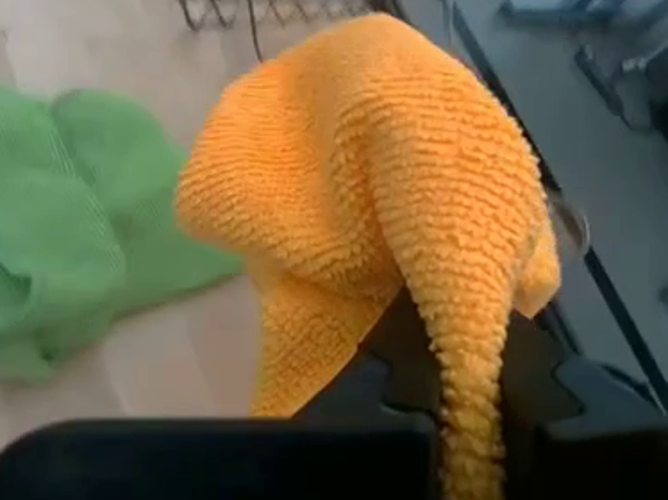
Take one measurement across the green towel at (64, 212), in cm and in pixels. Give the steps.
Real span ~ 14.3 cm
Opposite edges: (63, 94), (66, 358)
Span in pixels = sqrt((66 - 63)**2 + (358 - 94)**2) = 264 px
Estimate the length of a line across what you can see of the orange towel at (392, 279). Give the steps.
Real span ~ 5.4 cm
Opposite edges: (264, 329), (549, 219)
Span in pixels = sqrt((549 - 264)**2 + (329 - 219)**2) = 305 px
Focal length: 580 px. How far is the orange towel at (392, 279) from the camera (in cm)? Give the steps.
Distance from the camera = focal length * real span / span in pixels = 580 * 5.4 / 305 = 10.3 cm
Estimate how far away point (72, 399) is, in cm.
29.9
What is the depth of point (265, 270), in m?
0.106
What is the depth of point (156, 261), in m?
0.319
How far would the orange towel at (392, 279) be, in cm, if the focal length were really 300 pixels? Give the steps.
Distance from the camera = focal length * real span / span in pixels = 300 * 5.4 / 305 = 5.3 cm
